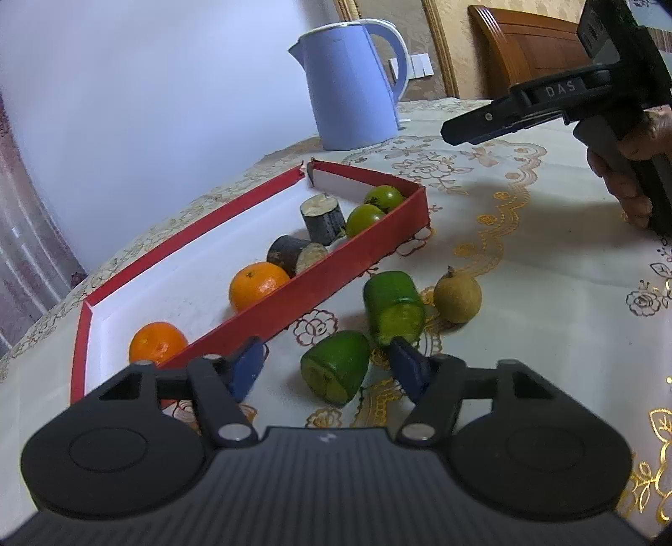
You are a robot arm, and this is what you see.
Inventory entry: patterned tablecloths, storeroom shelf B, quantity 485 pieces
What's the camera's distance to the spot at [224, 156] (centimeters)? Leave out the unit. 99.4
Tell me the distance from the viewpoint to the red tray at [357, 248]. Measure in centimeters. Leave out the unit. 21.5
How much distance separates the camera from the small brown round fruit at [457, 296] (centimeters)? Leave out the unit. 16.1
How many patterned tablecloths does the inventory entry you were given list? The entry lists 485 pieces.
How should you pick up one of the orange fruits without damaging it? Grip gently around its sides
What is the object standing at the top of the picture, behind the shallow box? It is a pale blue jug or kettle with a handle and a spout.
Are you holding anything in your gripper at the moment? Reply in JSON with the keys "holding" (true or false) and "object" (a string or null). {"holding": false, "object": null}
